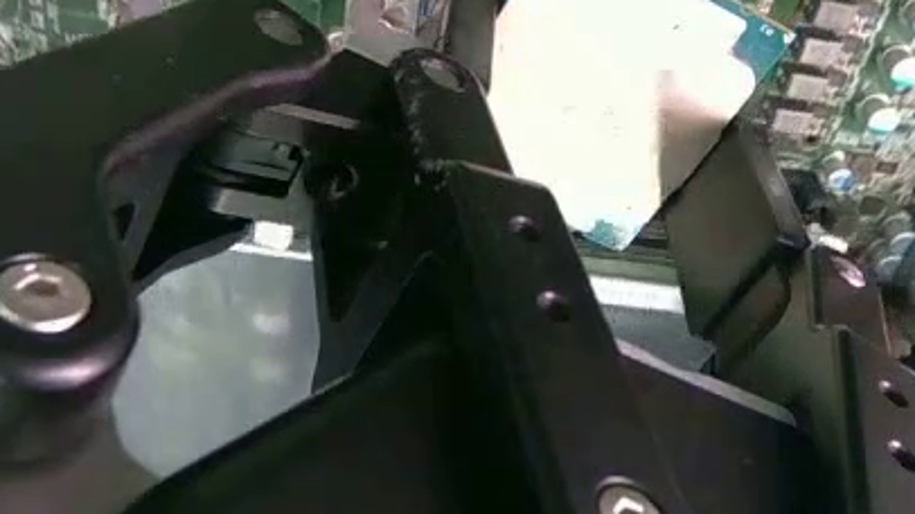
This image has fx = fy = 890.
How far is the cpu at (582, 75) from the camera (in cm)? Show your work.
Real span ≈ 4.2 cm
Edge pixels: (493, 25), (709, 147)
Span in pixels = sqrt((709 - 493)^2 + (147 - 25)^2) = 248 px
Distance = focal length * real span / span in pixels = 890 * 4.2 / 248 = 15.1 cm
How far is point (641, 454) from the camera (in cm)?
6.7
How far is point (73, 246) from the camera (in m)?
0.065
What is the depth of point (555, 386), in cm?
6.9
